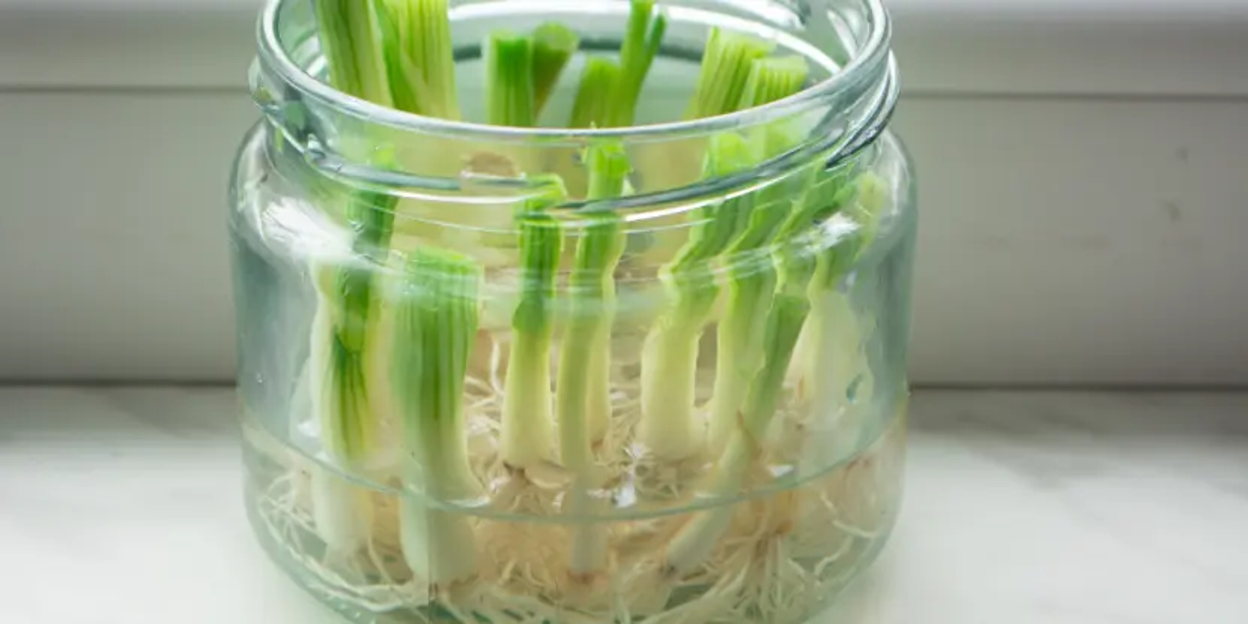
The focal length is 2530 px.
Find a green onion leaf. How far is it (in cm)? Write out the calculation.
Pixel: (510, 80)
Edges: (505, 32), (513, 125)
Size in pixels = √((513 - 505)² + (125 - 32)²) = 93 px
Physical size ≈ 1.5 cm
Distance = focal length · physical size / size in pixels = 2530 · 1.5 / 93 = 40.8 cm
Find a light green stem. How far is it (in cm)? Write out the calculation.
Pixel: (436, 412)
Edges: (436, 250), (436, 584)
Size in pixels = 584 - 250 = 334 px
Physical size ≈ 4.9 cm
Distance = focal length · physical size / size in pixels = 2530 · 4.9 / 334 = 37.1 cm
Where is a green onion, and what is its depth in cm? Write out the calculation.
Pixel: (591, 348)
Edges: (576, 573), (603, 146)
Size in pixels = √((603 - 576)² + (573 - 146)²) = 428 px
Physical size ≈ 6.3 cm
Distance = focal length · physical size / size in pixels = 2530 · 6.3 / 428 = 37.2 cm
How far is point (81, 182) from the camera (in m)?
0.46
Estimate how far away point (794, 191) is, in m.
0.37
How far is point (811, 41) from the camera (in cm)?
43.1
